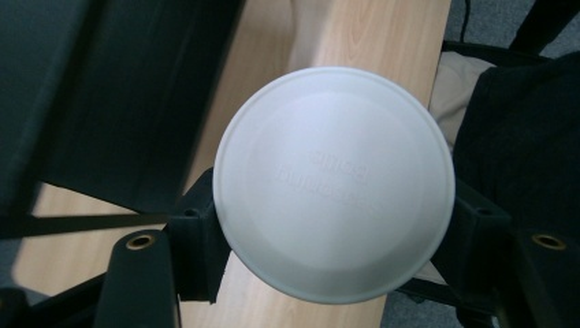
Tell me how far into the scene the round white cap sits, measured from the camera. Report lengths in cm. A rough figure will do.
around 8cm
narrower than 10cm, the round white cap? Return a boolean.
true
